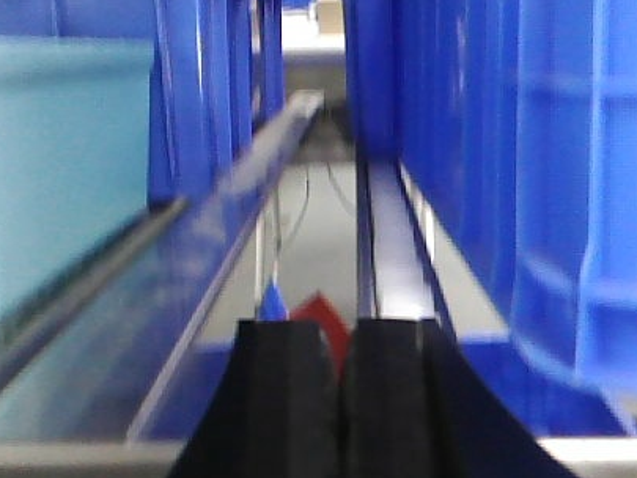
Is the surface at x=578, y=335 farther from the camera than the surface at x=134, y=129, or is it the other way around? The surface at x=134, y=129
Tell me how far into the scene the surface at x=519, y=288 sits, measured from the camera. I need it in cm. Roughly 26.7 centimeters
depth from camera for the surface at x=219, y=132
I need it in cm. Roughly 51.2 centimeters
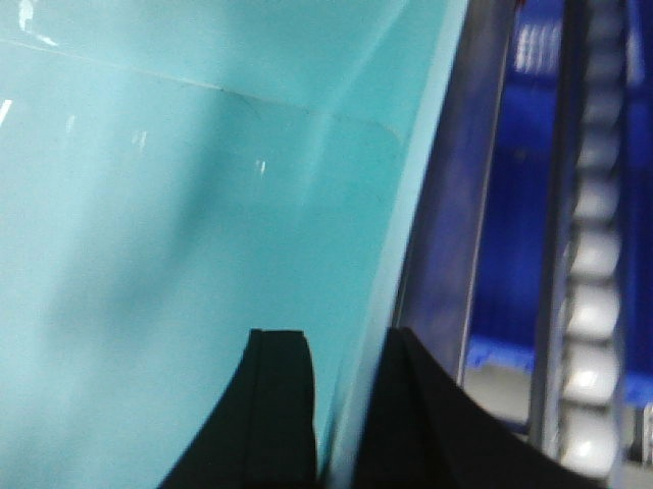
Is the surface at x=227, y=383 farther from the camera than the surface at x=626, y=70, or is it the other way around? The surface at x=626, y=70
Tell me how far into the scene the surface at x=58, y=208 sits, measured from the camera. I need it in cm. Roughly 21.5 centimeters
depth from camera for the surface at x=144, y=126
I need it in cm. Roughly 22.2 centimeters
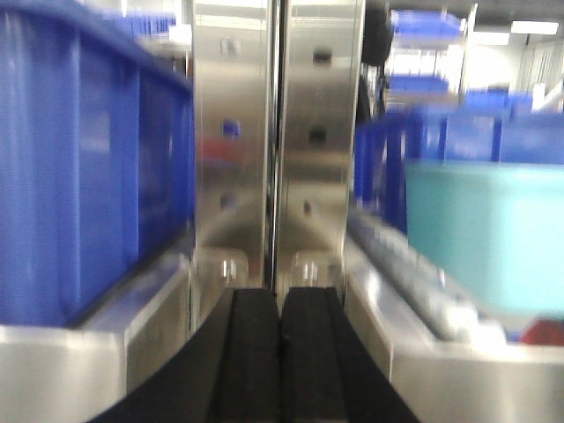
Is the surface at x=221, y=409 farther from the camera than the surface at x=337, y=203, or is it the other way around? The surface at x=337, y=203
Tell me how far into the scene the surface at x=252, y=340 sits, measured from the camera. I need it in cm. Roughly 8.7 centimeters
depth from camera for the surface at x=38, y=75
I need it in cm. Roughly 21.2 centimeters
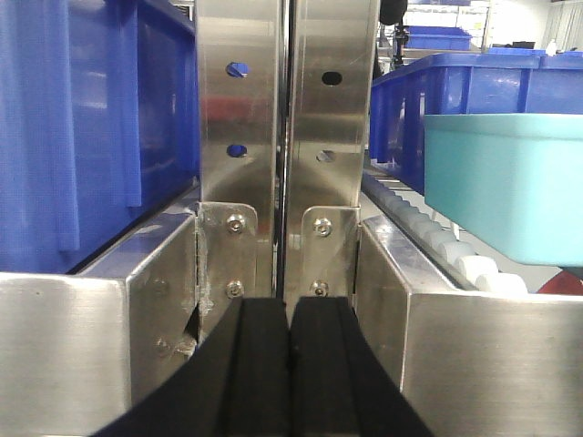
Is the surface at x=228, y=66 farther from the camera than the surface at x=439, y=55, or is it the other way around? The surface at x=439, y=55
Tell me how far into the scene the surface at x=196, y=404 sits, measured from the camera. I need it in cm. Roughly 7.0 centimeters
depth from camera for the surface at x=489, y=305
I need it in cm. Roughly 18.1 centimeters
